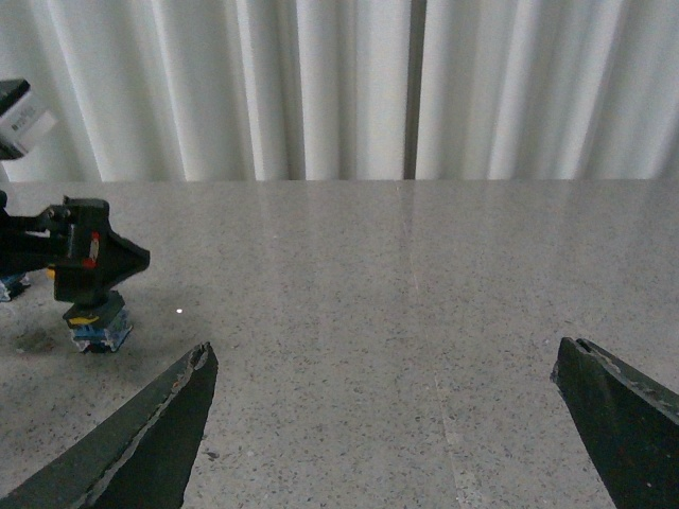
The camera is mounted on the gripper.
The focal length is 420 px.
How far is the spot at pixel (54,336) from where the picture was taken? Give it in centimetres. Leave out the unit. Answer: 35.6
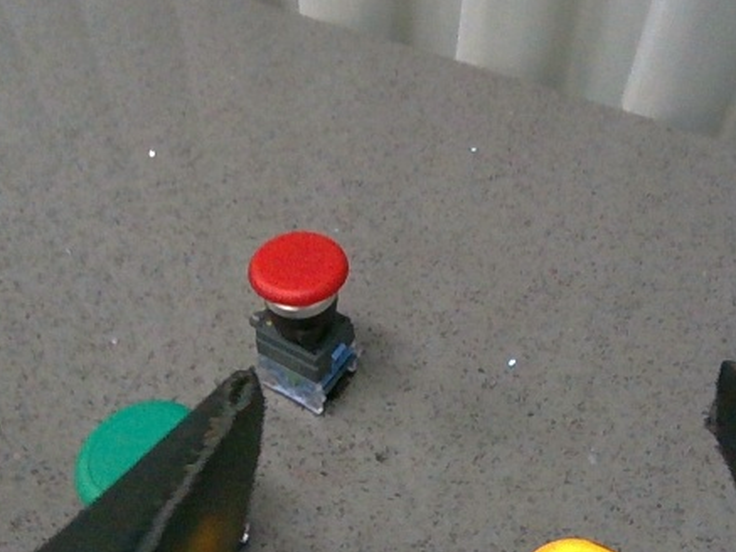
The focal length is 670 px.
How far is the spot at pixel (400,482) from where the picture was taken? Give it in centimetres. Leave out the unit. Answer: 28.1
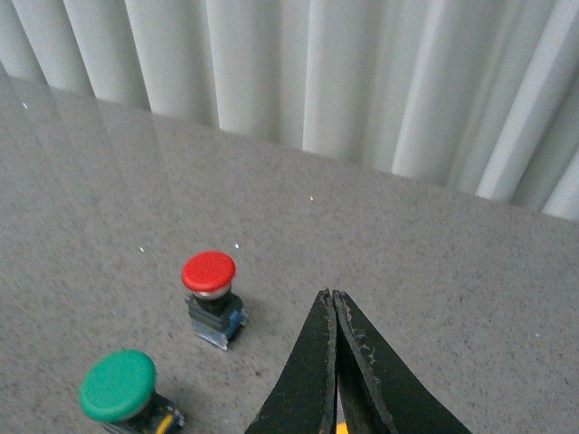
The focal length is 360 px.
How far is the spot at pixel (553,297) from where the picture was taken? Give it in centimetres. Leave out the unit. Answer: 33.9
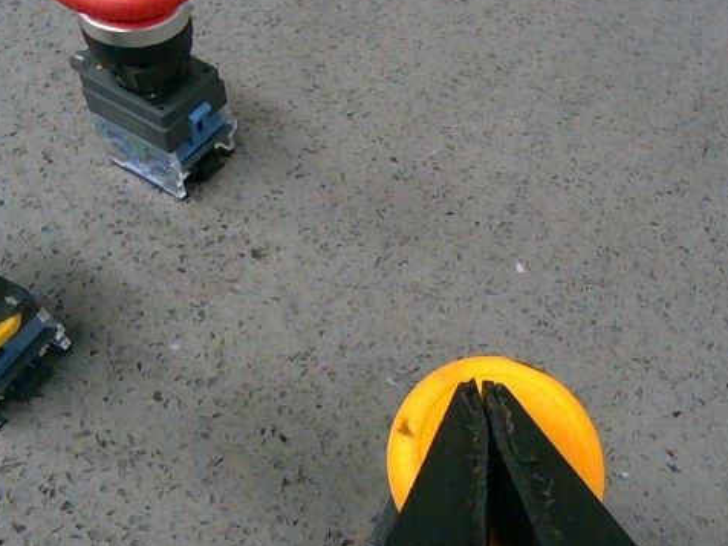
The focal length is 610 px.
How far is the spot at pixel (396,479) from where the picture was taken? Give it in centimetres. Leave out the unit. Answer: 10.1
